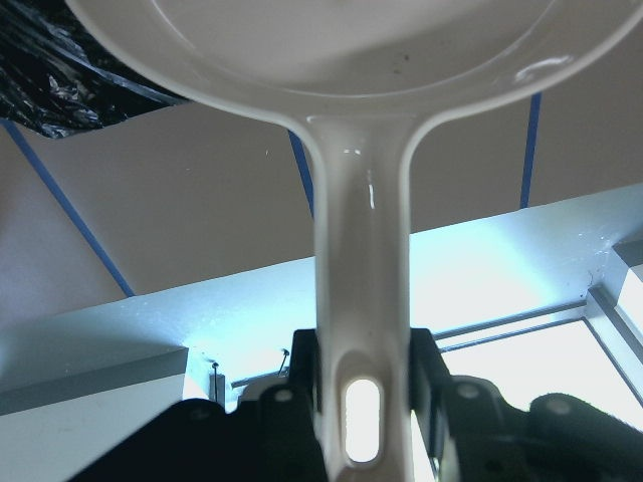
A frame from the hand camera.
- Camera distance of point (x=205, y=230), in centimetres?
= 49.9
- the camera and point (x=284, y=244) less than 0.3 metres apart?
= No.
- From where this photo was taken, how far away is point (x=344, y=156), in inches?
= 6.1
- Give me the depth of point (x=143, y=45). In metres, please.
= 0.169
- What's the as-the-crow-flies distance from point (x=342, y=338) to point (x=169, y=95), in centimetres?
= 21.8
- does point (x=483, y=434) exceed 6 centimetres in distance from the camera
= Yes.
